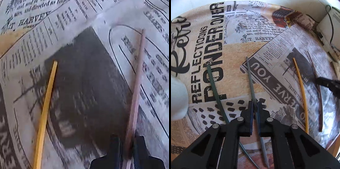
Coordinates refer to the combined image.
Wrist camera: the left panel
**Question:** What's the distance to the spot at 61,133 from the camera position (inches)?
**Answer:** The camera is 5.6 in from the spot at 61,133.

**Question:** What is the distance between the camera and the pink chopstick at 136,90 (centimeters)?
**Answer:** Around 13.1 cm.

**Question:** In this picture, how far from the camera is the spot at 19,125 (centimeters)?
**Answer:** The depth is 16.3 cm.

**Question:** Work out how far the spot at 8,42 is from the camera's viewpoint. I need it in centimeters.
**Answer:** Looks like 21.4 cm.

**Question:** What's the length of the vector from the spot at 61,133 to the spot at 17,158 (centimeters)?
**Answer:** Roughly 5.1 cm.

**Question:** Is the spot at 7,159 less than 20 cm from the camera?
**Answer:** yes

